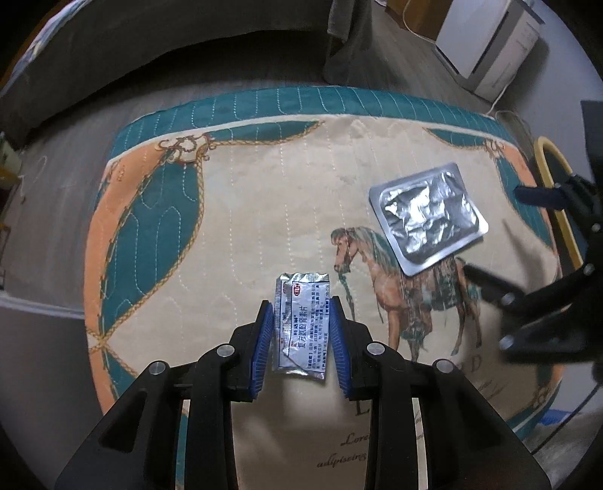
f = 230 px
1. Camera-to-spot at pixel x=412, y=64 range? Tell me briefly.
Close to 0.620 m.
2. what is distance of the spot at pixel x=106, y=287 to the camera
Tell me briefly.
0.120 m or so.
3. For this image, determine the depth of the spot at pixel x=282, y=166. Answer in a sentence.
The camera is 0.154 m from the spot at pixel x=282, y=166.
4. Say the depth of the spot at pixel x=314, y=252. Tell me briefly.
0.142 m from the camera.
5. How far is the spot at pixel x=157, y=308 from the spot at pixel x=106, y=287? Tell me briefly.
Roughly 0.049 m.
